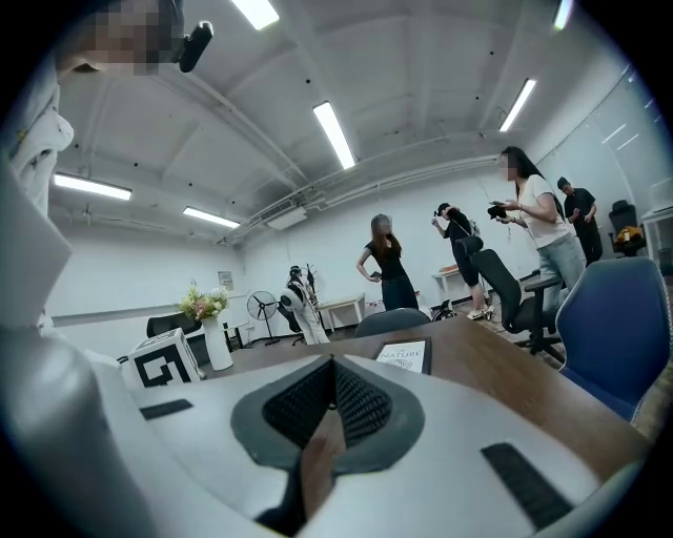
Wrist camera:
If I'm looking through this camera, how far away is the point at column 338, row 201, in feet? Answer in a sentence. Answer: Looking through the camera, the point at column 338, row 201 is about 10.0 feet away.
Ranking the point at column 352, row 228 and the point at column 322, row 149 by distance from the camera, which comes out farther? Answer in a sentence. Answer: Between the point at column 352, row 228 and the point at column 322, row 149, the object deeper in the scene is the point at column 352, row 228.
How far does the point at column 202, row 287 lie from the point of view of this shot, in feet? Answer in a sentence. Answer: The range from the camera to the point at column 202, row 287 is 10.4 feet.
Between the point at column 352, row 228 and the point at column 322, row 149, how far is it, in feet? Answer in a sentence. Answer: The estimated distance from the point at column 352, row 228 to the point at column 322, row 149 is 5.5 feet.
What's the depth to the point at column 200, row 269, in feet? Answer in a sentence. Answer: Seen from the camera, the point at column 200, row 269 lies at a depth of 10.5 feet.
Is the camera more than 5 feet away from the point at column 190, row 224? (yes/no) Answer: yes
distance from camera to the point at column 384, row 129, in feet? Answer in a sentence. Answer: Looking through the camera, the point at column 384, row 129 is about 7.6 feet away.
